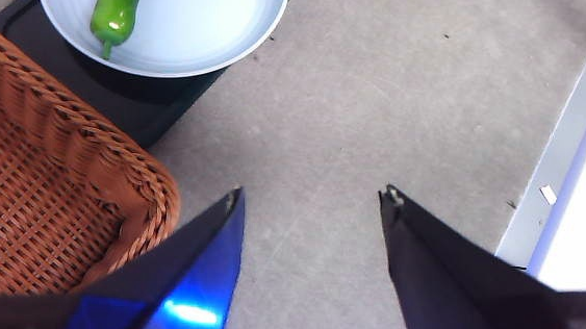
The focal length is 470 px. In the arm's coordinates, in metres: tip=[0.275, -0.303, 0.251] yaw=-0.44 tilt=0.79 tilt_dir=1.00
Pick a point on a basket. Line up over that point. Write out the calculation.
Basket: at (47, 180)
Spot straight below the gripper: (275, 276)
Offset right in the image ≈ -0.164 m
Offset up in the image ≈ 0.062 m
Image right, in the arm's axes = (cos(yaw), sin(yaw)) = (cos(-0.44), sin(-0.44)) = (0.905, -0.426)
Image up, in the arm's axes = (-sin(yaw), cos(yaw)) = (0.426, 0.905)
Move = offset right · image right + offset up · image up = -0.164 · (0.905, -0.426) + 0.062 · (0.426, 0.905) = (-0.122, 0.126) m
Target = tip + move = (0.275, -0.303) + (-0.122, 0.126) = (0.153, -0.177) m
Length of the move = √((-0.122)² + 0.126²) = 0.175 m
Lined up to begin with (within 0.02 m)? 0.175 ≥ 0.02, so no
